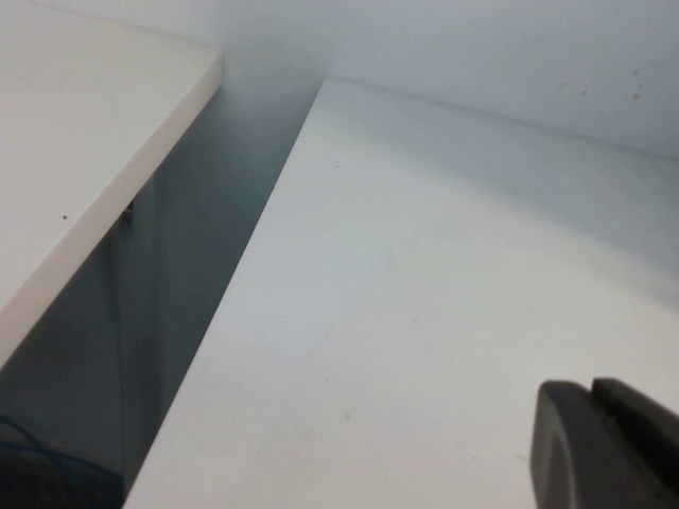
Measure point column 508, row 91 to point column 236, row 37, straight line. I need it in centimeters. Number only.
24.1
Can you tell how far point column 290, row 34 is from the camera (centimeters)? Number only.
55.2
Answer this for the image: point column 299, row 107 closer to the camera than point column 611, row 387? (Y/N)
N
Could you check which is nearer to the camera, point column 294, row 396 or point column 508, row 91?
point column 294, row 396
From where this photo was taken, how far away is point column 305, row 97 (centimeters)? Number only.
58.6
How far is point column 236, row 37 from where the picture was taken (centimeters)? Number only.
56.1
